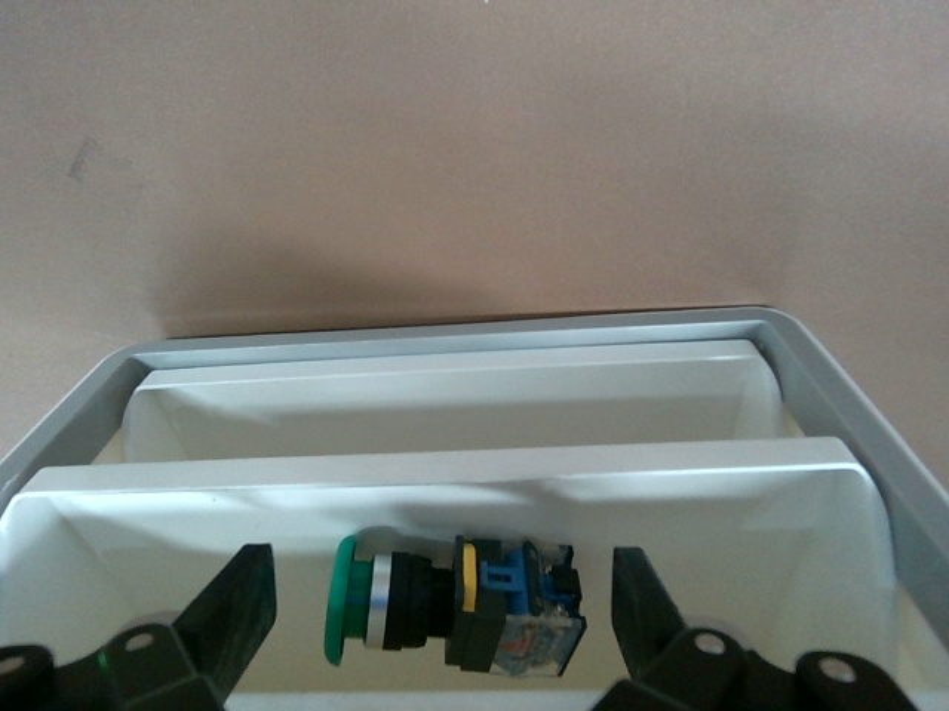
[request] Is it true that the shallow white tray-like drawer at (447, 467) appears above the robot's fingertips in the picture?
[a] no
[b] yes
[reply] [b] yes
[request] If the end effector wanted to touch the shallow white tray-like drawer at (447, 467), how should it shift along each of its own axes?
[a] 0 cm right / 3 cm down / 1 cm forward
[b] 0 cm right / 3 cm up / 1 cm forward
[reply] [b] 0 cm right / 3 cm up / 1 cm forward
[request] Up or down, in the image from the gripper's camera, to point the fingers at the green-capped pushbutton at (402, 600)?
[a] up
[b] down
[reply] [b] down
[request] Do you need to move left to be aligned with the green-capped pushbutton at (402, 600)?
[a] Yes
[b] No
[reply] [a] Yes
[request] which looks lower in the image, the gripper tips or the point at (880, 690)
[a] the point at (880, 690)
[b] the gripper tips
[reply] [a] the point at (880, 690)
